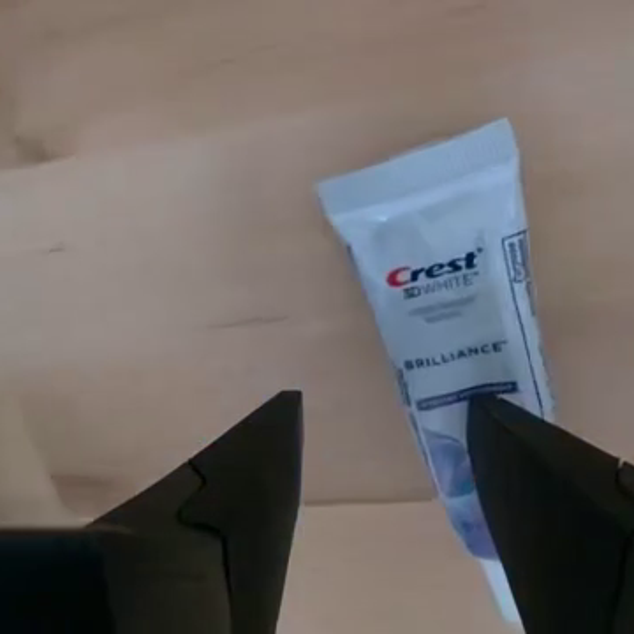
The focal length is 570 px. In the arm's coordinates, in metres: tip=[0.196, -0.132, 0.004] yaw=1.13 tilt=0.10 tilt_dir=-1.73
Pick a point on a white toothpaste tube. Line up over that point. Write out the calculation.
White toothpaste tube: pixel (448, 317)
Where the gripper would land: (392, 361)
Gap right in the image ≈ 0.011 m
Gap up in the image ≈ 0.019 m
Image right, in the arm's axes = (cos(yaw), sin(yaw)) = (cos(1.13), sin(1.13)) = (0.427, 0.904)
Image up, in the arm's axes = (-sin(yaw), cos(yaw)) = (-0.904, 0.427)
Move = gap right · image right + gap up · image up = 0.011 · (0.427, 0.904) + 0.019 · (-0.904, 0.427) = (-0.012, 0.018) m
Target = tip + move = (0.196, -0.132) + (-0.012, 0.018) = (0.184, -0.114) m
Distance to move = √((-0.012)² + 0.018²) = 0.022 m
Lined up already (within 0.02 m)? 0.022 ≥ 0.02, so no
